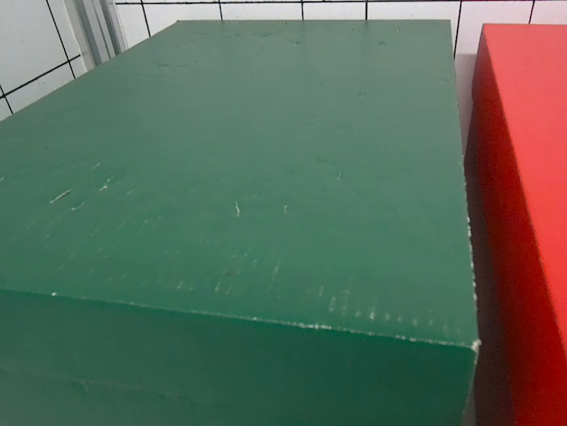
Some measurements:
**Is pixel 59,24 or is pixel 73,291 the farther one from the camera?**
pixel 59,24

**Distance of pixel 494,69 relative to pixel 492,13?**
about 138 millimetres

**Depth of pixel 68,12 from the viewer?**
about 440 millimetres

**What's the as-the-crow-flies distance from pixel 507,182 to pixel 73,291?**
about 174 millimetres

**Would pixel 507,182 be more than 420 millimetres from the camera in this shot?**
no

